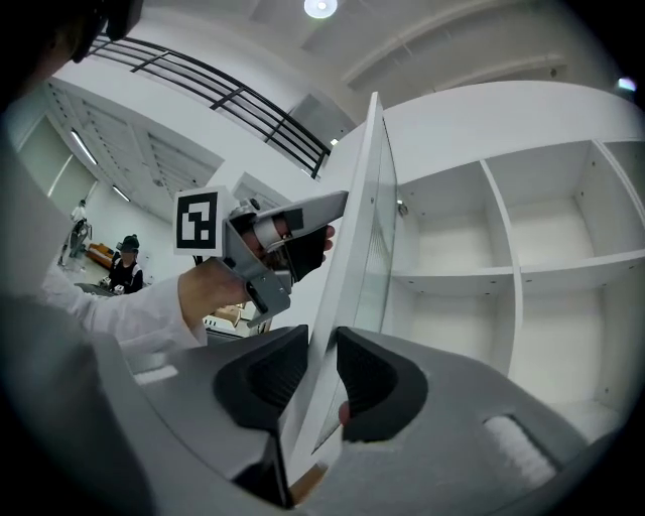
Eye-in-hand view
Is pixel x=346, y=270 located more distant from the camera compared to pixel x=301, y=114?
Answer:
Nope.
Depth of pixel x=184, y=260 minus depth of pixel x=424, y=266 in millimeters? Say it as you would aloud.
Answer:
Three hundred fifty-nine millimetres.
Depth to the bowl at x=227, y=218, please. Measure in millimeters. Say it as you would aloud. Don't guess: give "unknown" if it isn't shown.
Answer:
unknown
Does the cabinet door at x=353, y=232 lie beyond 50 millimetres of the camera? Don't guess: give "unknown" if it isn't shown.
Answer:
Yep.
